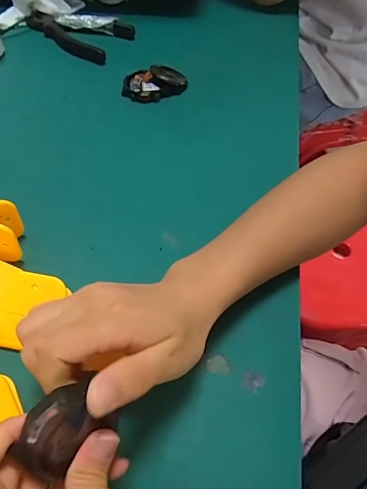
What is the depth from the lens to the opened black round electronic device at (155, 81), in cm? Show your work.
Opposite edges: (121, 94), (183, 74)
True size parallel to the image plane ≈ 7.6 cm
Apparent size = sqrt((183 - 121)^2 + (94 - 74)^2) = 65 px
Focal length ≈ 400 px
Distance = focal length * true size / apparent size = 400 * 7.6 / 65 = 46.8 cm
